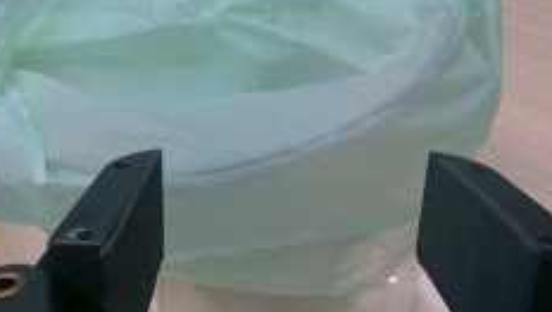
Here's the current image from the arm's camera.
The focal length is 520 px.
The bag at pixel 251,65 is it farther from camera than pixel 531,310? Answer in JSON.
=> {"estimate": true}
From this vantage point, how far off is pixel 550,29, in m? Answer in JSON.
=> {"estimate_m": 0.415}
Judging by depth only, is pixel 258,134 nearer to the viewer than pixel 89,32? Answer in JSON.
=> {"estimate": true}
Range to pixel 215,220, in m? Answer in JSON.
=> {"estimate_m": 0.127}
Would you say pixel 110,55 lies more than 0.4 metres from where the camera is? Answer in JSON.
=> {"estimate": false}
